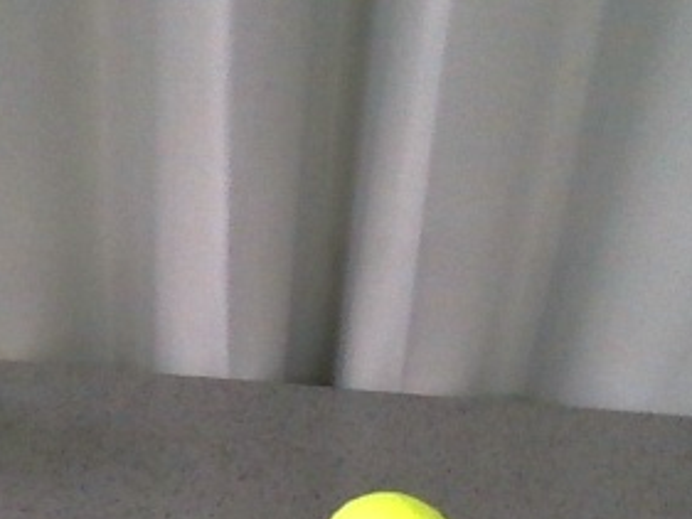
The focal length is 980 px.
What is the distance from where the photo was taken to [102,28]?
60.1 centimetres

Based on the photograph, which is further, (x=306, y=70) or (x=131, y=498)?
(x=306, y=70)

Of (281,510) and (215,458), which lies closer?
(281,510)

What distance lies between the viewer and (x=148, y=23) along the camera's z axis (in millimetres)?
586

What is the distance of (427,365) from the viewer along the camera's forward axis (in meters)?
0.668

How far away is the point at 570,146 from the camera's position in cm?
63.5

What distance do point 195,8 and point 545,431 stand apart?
13.43 inches

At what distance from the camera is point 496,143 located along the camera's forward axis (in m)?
0.607

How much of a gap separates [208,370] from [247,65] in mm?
215

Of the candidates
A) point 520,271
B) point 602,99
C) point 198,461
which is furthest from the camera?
point 520,271

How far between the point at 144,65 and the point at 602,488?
1.224 ft

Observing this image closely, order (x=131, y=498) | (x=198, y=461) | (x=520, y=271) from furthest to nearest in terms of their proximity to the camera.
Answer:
(x=520, y=271) → (x=198, y=461) → (x=131, y=498)

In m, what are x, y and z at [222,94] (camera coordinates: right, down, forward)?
(-0.071, -0.093, 0.568)

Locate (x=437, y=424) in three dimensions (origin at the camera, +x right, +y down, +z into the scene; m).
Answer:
(0.058, 0.107, 0.642)

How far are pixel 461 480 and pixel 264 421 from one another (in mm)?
129

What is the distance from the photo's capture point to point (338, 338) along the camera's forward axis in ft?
2.235

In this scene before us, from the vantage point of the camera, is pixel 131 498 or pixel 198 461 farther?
pixel 198 461

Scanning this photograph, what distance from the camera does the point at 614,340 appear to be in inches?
26.64

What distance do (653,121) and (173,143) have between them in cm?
28.3

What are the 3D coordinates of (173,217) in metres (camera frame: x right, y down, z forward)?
(-0.111, -0.027, 0.627)

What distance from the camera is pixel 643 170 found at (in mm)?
627

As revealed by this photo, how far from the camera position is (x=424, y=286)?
633 mm

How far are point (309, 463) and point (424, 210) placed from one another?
0.546ft
